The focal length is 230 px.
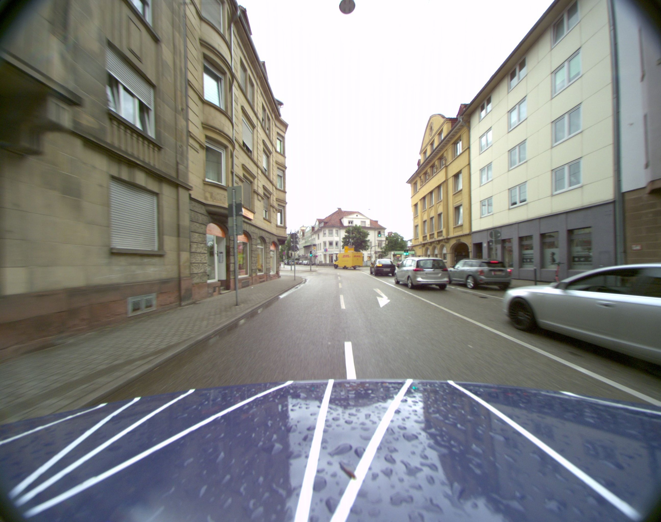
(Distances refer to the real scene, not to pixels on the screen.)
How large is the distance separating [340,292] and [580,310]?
29.3 feet

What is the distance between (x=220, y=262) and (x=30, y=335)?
7.59 meters

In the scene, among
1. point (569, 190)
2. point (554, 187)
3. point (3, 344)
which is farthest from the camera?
point (554, 187)

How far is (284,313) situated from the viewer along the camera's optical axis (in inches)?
296

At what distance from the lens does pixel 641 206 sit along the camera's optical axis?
8.87 m

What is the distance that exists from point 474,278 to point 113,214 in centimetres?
1401

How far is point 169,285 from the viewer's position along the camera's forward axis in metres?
7.24

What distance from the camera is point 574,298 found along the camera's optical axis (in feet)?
12.2

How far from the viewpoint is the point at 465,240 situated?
2145 centimetres

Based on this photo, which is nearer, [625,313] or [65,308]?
[625,313]

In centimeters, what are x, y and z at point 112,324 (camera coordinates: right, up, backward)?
(-512, -142, -541)

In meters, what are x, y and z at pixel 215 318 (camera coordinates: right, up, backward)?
(-3.38, -1.59, -6.74)

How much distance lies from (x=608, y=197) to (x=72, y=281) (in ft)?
59.0

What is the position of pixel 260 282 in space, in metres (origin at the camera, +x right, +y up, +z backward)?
(-4.82, -1.24, -15.61)

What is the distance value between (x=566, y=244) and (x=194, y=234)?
680 inches

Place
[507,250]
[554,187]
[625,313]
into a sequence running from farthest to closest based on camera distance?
1. [507,250]
2. [554,187]
3. [625,313]

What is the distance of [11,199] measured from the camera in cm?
360

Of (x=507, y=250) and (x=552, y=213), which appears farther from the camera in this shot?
(x=507, y=250)

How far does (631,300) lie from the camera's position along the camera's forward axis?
12.6 ft

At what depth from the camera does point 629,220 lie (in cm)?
924

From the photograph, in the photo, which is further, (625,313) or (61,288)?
(61,288)

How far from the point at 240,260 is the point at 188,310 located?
19.5ft

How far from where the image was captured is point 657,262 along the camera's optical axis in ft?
27.8
